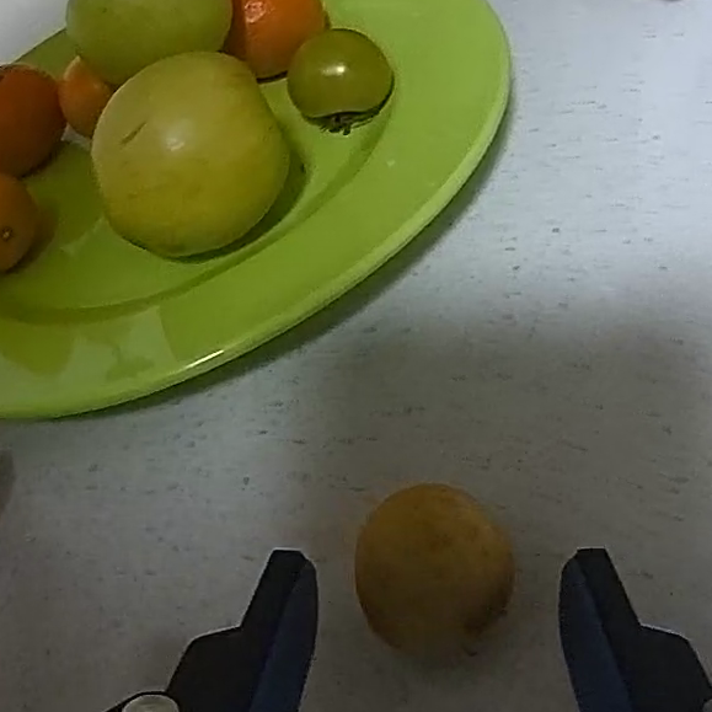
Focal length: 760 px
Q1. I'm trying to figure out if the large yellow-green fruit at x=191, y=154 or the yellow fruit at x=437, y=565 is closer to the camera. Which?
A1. The yellow fruit

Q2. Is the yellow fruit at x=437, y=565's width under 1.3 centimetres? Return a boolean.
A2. False

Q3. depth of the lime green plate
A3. 17.8 centimetres

